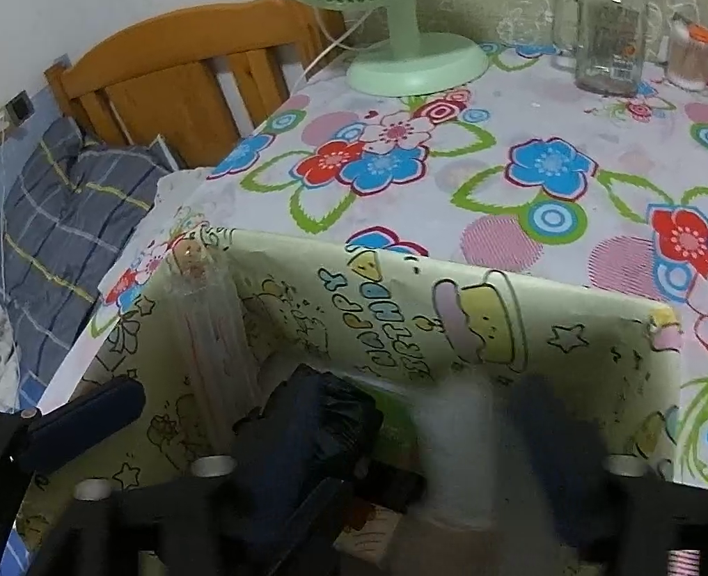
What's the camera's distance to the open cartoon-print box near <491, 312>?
Approximately 136mm

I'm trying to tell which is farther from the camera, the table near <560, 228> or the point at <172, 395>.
The table near <560, 228>

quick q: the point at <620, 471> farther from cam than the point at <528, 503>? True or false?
False

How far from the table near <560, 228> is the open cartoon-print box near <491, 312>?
Approximately 165mm

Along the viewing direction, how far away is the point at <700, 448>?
Approximately 150mm

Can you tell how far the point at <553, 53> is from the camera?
Approximately 451mm

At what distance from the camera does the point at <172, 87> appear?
Approximately 775mm

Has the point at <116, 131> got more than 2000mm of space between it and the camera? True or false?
False

